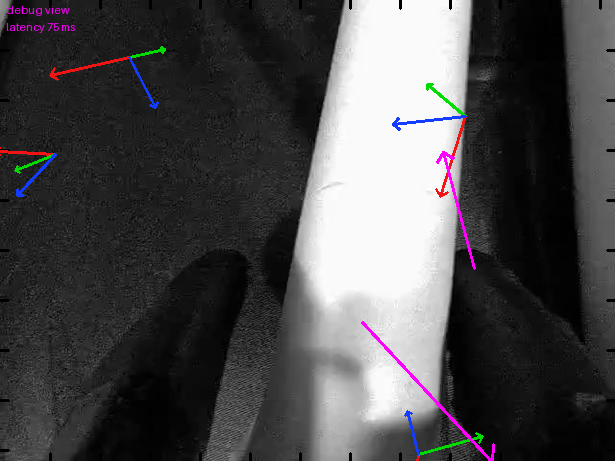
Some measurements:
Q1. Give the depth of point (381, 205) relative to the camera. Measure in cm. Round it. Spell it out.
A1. eight centimetres

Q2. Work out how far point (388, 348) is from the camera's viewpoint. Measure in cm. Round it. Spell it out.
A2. seven centimetres

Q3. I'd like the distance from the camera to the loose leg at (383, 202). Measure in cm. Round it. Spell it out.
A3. eight centimetres

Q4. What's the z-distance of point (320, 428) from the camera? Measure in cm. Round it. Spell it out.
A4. seven centimetres

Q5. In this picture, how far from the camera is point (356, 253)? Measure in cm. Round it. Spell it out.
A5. eight centimetres

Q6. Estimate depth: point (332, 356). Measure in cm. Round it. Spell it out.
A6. seven centimetres

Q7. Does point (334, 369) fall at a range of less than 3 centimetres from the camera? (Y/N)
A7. N

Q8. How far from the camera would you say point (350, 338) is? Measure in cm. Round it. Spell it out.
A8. seven centimetres

